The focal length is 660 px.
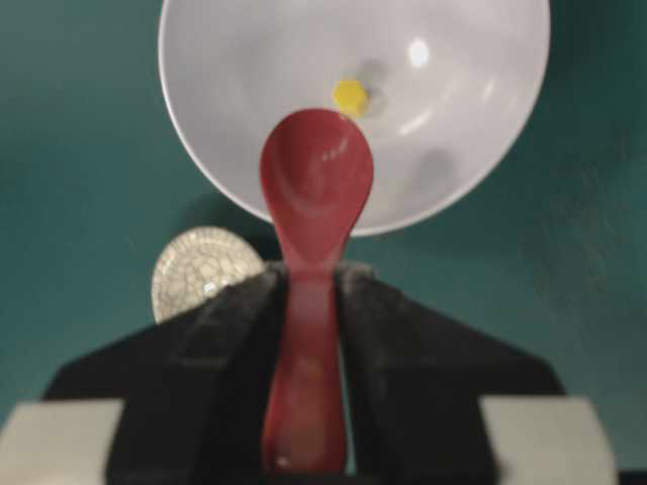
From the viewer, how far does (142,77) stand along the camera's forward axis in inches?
13.25

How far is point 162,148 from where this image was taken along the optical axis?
0.337m

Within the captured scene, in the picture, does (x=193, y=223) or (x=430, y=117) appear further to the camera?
(x=193, y=223)

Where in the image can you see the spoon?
[315,182]

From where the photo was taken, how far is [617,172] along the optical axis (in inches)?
11.25

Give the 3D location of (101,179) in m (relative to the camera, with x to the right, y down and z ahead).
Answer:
(-0.115, -0.038, 0.347)

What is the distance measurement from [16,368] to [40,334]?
0.084 ft

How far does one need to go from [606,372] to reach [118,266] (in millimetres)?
244

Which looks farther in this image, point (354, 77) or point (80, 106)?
point (80, 106)

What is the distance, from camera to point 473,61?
271mm

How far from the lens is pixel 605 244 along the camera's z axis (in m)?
0.288

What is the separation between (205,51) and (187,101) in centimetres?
2.6

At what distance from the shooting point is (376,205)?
0.872 ft

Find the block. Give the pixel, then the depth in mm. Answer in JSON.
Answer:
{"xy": [350, 96], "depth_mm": 276}

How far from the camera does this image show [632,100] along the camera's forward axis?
0.282 meters

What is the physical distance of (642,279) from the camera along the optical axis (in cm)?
28.6

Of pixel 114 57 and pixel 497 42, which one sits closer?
pixel 497 42

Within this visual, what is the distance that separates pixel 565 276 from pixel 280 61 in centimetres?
16.0

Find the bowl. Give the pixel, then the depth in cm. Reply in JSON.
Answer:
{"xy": [454, 152], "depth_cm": 26.2}

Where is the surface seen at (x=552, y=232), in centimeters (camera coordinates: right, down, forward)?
(10.4, -0.8, 29.3)
